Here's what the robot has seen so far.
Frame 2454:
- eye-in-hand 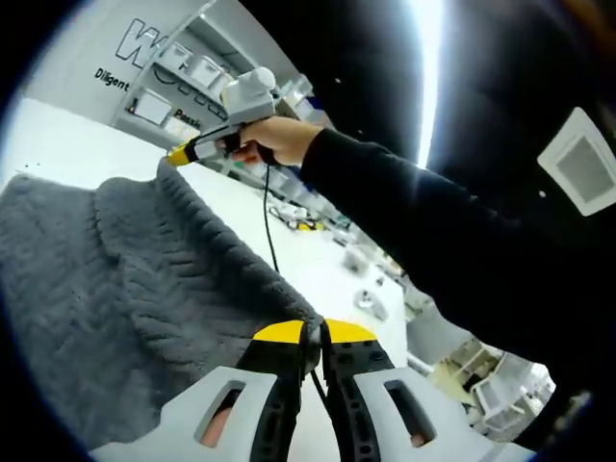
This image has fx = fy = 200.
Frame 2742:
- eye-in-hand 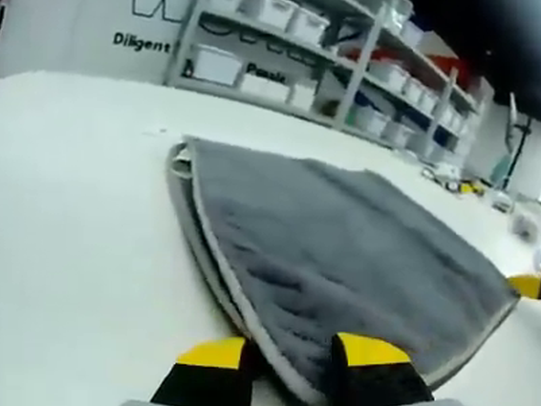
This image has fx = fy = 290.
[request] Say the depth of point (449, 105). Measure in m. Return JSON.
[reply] {"estimate_m": 3.20}
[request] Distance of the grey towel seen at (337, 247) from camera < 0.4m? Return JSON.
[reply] {"estimate": true}
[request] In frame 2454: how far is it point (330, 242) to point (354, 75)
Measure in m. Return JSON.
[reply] {"estimate_m": 2.82}
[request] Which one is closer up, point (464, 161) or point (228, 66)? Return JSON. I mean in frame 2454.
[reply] {"estimate": "point (228, 66)"}
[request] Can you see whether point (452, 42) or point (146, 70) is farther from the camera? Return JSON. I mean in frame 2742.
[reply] {"estimate": "point (452, 42)"}
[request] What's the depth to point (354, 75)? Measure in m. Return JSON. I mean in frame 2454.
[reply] {"estimate_m": 2.48}
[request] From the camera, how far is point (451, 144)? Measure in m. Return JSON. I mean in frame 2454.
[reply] {"estimate_m": 2.51}
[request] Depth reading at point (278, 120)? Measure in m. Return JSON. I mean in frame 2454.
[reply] {"estimate_m": 0.26}
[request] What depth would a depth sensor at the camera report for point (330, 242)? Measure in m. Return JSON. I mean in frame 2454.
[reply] {"estimate_m": 1.32}
